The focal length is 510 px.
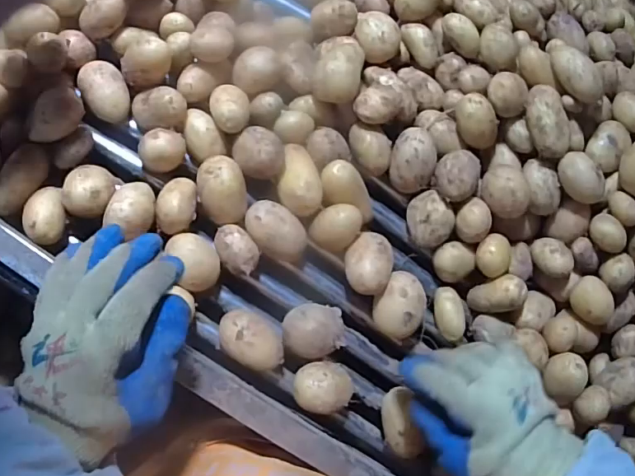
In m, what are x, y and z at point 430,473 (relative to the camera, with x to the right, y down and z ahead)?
(0.123, 0.221, 0.450)

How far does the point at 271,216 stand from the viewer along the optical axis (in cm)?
42.5

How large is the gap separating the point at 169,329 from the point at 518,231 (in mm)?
370

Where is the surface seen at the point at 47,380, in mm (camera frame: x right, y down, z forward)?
(-156, 85, 259)

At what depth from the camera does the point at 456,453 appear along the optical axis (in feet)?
1.17

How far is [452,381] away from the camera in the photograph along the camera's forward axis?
0.36 metres

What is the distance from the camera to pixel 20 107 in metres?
0.39

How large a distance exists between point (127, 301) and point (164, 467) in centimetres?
21.6

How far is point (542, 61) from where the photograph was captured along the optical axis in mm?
461

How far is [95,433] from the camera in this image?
0.873 ft

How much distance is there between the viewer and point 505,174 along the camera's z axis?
45.9 cm

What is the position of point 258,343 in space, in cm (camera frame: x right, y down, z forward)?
(-4.8, 8.7, 41.3)

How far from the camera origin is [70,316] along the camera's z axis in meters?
0.27

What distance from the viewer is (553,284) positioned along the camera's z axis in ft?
1.65

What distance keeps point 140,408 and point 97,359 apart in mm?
43
